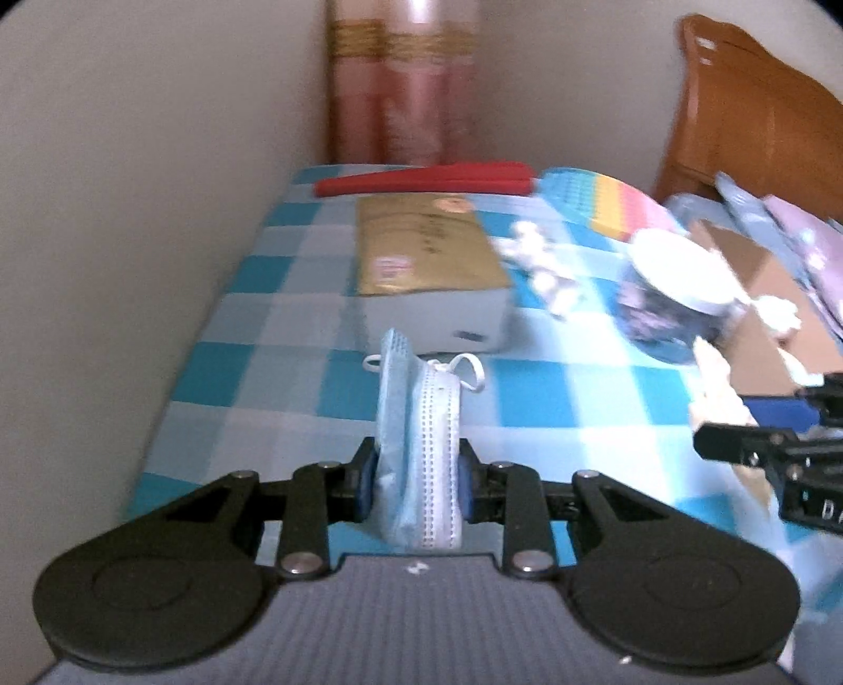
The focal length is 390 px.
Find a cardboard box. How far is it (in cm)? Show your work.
Location: (431, 276)
Edges: (358, 273), (507, 273)
Size in the image = 507 − 358 = 149 px
Actual size ≈ 9.0 cm
Distance from the camera = focal length × actual size ÷ size in the image = 390 × 9.0 ÷ 149 = 23.6 cm
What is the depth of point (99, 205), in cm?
13.9
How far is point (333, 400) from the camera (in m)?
0.235
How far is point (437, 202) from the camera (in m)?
0.293
